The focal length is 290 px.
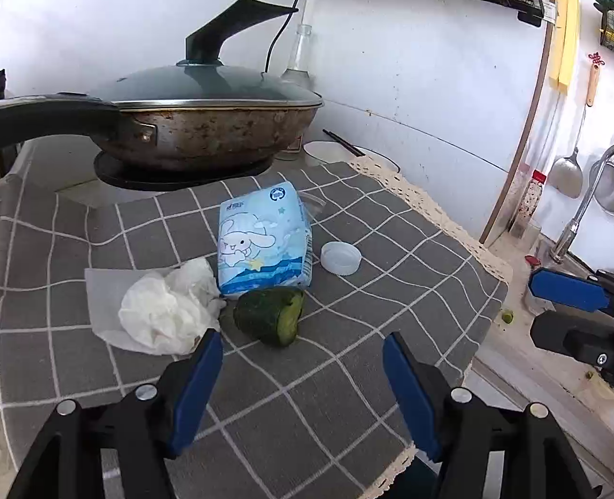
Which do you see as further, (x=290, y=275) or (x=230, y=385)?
(x=290, y=275)

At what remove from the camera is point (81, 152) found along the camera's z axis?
0.349m

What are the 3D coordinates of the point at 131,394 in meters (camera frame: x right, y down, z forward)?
(-0.052, 0.043, 0.068)

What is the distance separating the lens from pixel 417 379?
0.081m

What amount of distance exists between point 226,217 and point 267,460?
0.503 feet

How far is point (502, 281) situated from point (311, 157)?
11.08 inches

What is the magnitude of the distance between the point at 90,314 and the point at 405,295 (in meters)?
0.192

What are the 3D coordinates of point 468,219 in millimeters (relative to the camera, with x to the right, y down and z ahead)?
(241, -47, 389)

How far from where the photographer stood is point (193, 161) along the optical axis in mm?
249

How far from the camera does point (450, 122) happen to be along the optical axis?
364 mm

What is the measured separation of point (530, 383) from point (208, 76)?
1.617ft

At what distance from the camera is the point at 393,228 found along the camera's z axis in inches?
10.20

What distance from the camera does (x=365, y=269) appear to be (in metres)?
0.226

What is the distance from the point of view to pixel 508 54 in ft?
0.844

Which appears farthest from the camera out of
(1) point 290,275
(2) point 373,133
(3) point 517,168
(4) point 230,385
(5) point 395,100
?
(2) point 373,133

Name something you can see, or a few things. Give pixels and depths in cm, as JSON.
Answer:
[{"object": "crumpled white tissue", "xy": [166, 310], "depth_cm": 13.8}, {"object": "blue tissue pack", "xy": [261, 239], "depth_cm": 18.4}, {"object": "white cap", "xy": [340, 257], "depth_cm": 22.1}, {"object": "green cucumber stub", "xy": [270, 316], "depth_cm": 13.9}, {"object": "grey checked cloth", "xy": [351, 401], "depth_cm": 12.6}]

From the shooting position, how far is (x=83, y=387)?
91mm
